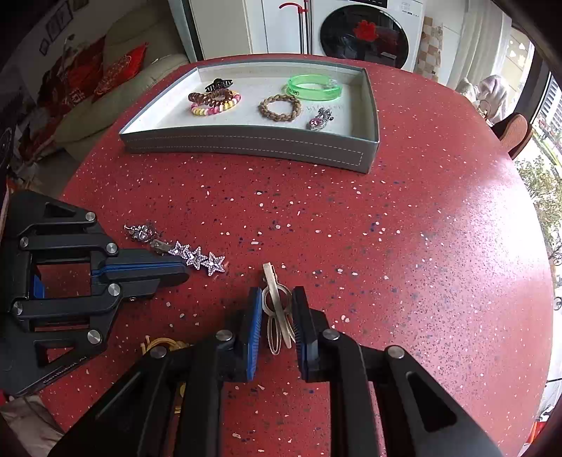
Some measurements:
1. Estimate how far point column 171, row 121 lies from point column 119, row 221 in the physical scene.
approximately 165mm
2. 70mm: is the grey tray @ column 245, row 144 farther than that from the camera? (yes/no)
yes
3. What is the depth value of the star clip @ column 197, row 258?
approximately 149mm
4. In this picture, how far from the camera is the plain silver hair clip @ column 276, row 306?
approximately 126mm
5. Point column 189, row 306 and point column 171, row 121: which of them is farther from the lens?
point column 171, row 121
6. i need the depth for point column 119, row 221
approximately 177mm
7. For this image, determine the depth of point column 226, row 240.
approximately 157mm
